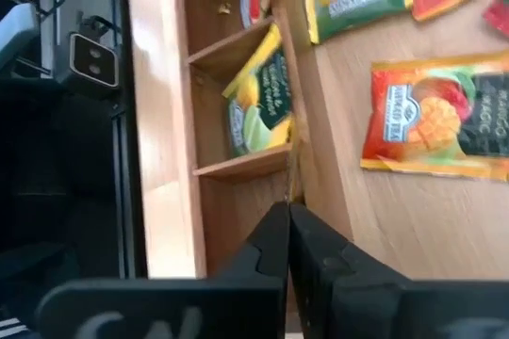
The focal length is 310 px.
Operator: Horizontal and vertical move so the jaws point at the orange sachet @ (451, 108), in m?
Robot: Translate 0.089 meters right and 0.029 meters up.
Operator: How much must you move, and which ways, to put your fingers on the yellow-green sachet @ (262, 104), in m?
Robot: 0.010 meters left, 0.028 meters up and 0.084 meters forward, gripper frame.
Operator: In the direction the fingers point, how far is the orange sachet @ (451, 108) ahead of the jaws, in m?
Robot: Around 0.065 meters to go.
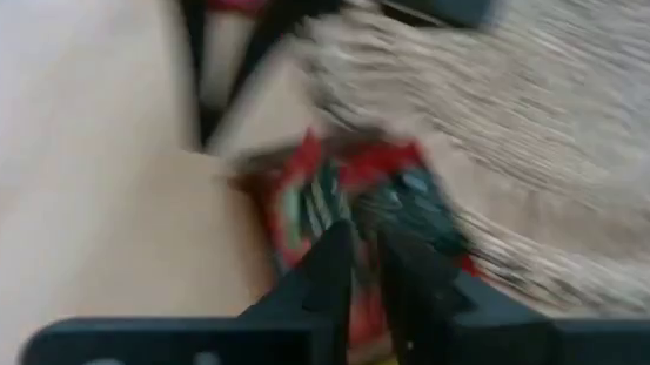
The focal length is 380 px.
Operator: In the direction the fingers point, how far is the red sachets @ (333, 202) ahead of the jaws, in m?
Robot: Around 0.043 meters to go.
